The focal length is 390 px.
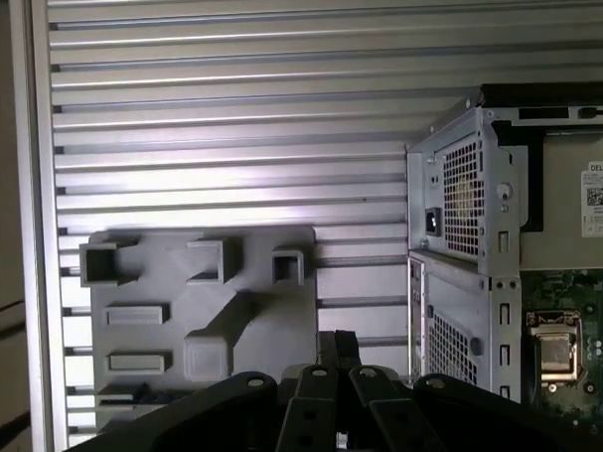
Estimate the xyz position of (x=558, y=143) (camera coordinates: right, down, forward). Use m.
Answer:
(0.145, -0.046, 0.217)

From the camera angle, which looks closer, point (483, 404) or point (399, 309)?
point (483, 404)

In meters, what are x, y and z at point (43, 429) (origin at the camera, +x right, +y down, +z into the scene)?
(-0.257, 0.202, 0.387)

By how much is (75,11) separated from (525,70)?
0.433m

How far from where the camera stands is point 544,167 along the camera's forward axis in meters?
0.218

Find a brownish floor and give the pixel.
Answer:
(6, 181)

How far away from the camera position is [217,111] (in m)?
0.376

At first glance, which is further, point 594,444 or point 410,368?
point 410,368

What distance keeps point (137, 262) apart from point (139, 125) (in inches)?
5.21

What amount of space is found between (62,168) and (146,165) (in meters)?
0.085

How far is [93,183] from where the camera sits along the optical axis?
382 mm

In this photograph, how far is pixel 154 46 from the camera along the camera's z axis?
0.375 metres

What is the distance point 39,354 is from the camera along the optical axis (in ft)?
1.270

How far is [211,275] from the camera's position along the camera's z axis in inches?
14.15

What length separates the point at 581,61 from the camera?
1.187 feet

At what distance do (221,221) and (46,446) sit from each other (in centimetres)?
28.6

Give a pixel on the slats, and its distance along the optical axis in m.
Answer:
(232, 83), 0.374 m

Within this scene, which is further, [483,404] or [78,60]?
[78,60]

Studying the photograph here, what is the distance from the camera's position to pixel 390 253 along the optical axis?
0.376 metres
